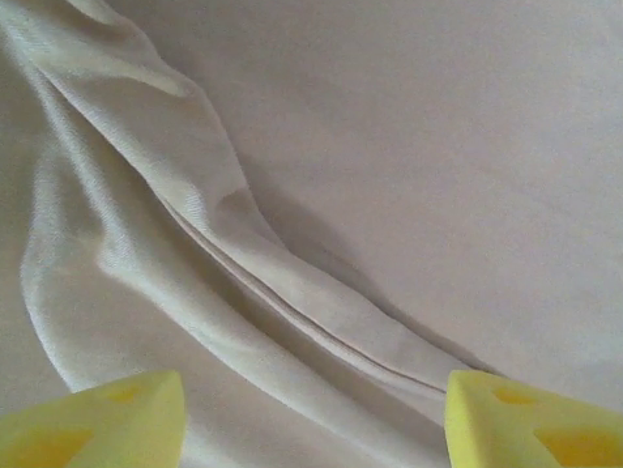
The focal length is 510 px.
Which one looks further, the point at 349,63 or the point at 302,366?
the point at 302,366

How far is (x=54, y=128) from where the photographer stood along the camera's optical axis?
103 millimetres

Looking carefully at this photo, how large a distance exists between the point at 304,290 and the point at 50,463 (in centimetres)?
7.6

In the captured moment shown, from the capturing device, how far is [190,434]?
0.492 feet

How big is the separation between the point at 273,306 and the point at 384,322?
43mm

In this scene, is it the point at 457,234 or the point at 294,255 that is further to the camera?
the point at 457,234

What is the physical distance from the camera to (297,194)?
0.432 ft

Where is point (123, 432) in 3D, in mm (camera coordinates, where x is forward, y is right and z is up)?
(70, -25, -26)

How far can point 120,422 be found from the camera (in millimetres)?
72

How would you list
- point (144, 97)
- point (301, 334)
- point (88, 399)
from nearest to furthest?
1. point (88, 399)
2. point (144, 97)
3. point (301, 334)

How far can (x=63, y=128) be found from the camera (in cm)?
10.4

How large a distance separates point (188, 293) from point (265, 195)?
32 millimetres

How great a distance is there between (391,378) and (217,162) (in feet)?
0.324

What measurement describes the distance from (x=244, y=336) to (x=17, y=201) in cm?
6.7

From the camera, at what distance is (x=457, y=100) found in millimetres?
139

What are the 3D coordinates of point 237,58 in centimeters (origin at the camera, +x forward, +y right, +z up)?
(11.2, -1.7, 3.9)

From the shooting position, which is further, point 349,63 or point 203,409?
point 203,409

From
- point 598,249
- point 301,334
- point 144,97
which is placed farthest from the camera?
point 598,249

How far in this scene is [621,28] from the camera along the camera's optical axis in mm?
152

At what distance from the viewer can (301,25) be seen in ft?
0.375

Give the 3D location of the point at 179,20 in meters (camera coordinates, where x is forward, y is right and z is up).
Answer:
(0.104, -0.027, 0.044)

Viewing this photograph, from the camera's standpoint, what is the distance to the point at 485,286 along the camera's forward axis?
174 millimetres

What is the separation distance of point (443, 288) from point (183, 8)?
0.114m
